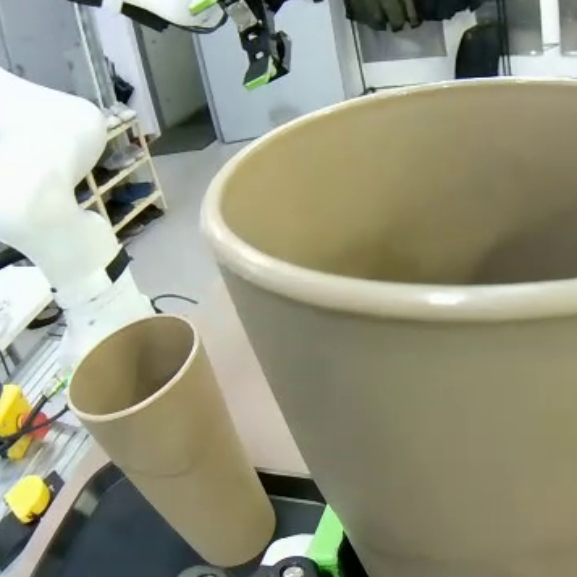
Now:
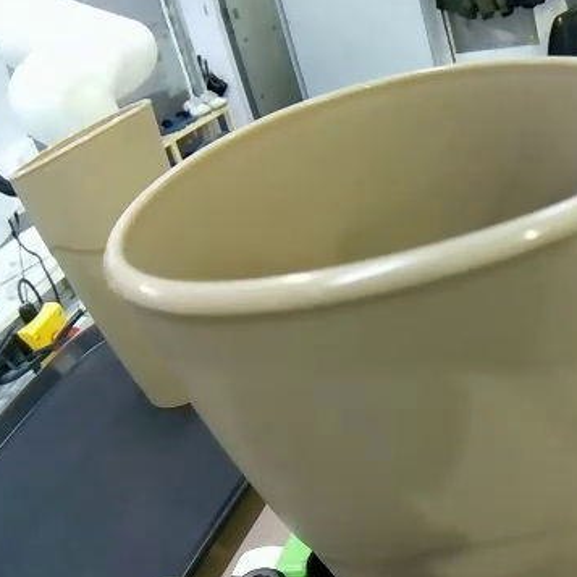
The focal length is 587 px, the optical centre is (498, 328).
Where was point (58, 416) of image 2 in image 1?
[105, 565]
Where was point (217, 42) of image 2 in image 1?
[125, 44]
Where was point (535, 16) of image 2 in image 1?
[444, 29]
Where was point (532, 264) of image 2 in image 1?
moved
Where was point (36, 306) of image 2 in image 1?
out of view
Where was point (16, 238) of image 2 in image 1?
out of view
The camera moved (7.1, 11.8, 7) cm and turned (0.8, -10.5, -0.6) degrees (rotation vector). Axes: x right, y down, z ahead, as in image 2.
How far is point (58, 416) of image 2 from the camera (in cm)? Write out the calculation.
In image 1: (105, 565)
Lens distortion: too large to triangulate
Depth: about 31.3 cm
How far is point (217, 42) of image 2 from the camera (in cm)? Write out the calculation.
In image 1: (125, 44)
Lens distortion: too large to triangulate
Depth: about 396.7 cm
